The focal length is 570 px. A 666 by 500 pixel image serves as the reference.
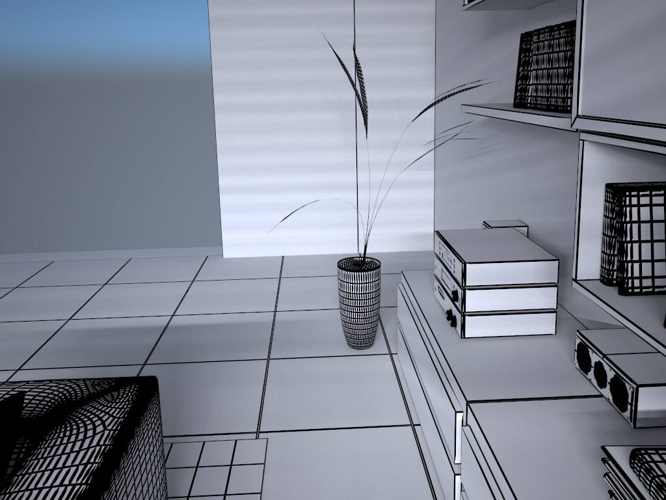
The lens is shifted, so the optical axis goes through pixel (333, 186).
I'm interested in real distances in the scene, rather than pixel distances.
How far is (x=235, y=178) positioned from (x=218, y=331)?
59.5 inches

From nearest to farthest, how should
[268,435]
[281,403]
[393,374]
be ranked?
[268,435]
[281,403]
[393,374]

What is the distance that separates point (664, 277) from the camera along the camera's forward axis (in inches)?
54.2

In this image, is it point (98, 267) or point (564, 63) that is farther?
point (98, 267)

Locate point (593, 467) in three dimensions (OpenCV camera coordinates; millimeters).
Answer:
(593, 639, 1305)

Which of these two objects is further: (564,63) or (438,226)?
(438,226)

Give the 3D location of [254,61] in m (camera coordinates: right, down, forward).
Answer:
(-0.58, -0.92, 4.25)

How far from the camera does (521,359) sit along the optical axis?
1.82 meters

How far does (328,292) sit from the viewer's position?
3699 millimetres

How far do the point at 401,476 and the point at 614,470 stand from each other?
3.18ft

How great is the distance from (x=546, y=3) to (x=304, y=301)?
218 cm

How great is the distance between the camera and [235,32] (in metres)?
4.21

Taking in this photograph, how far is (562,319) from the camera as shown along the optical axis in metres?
2.11

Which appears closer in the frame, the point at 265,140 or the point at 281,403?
the point at 281,403

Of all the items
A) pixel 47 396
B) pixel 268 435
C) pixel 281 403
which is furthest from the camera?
pixel 281 403

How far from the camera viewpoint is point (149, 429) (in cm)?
147

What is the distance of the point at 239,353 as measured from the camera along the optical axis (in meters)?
2.89

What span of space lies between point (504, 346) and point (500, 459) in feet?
1.99

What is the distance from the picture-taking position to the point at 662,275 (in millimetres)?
1376

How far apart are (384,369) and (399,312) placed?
289 mm

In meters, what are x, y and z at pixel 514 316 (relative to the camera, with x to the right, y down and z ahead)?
(0.61, 0.44, 1.95)

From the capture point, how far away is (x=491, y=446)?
1385mm

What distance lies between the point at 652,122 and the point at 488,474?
88 centimetres
